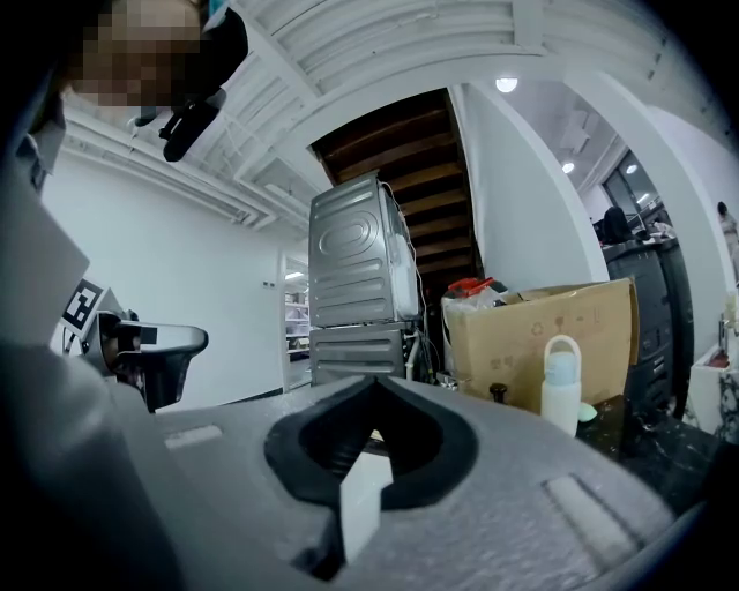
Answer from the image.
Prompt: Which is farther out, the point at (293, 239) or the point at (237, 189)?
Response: The point at (293, 239).

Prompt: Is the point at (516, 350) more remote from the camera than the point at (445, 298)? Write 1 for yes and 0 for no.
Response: 0

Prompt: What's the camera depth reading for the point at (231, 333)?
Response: 5.4 ft.

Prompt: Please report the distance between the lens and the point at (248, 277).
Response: 6.5 ft.

